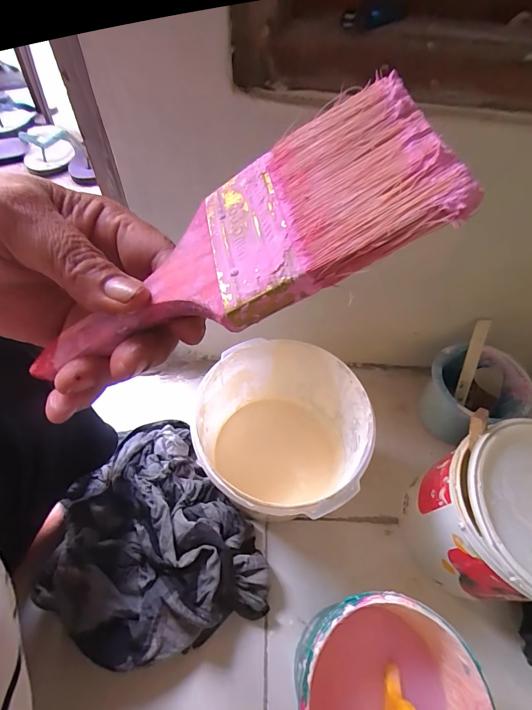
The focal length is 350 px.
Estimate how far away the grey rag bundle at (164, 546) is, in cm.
46.4
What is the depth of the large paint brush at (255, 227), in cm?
12.5
